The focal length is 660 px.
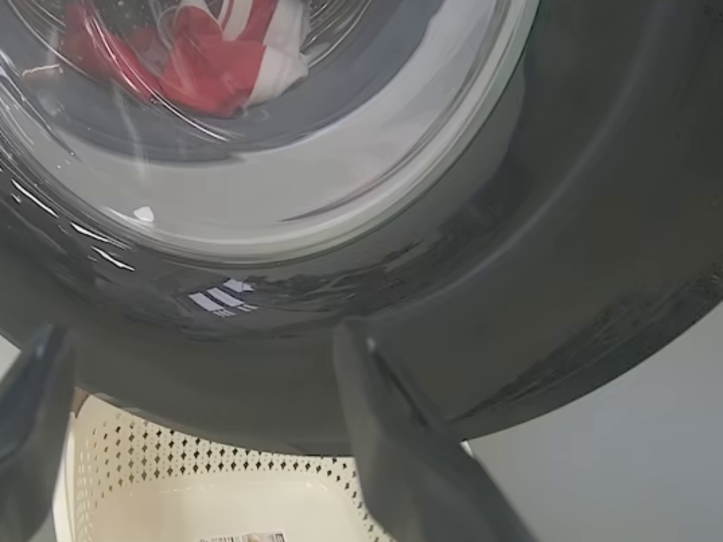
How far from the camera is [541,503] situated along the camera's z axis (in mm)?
692

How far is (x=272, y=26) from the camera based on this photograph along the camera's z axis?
46.9 centimetres

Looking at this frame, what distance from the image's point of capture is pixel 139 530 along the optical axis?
54.3cm

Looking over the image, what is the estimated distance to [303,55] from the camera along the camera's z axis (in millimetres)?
479

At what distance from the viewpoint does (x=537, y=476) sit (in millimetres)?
717

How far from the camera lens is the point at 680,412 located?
33.40 inches

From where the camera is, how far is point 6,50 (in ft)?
1.215

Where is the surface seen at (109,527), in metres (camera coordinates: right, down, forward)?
(-0.210, 0.219, 0.535)

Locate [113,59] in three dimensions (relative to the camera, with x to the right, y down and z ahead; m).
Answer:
(-0.172, -0.149, 0.433)

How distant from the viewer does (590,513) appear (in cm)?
69.9

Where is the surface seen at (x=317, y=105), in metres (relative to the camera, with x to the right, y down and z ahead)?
(-0.031, -0.115, 0.460)

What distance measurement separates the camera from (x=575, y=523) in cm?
68.4
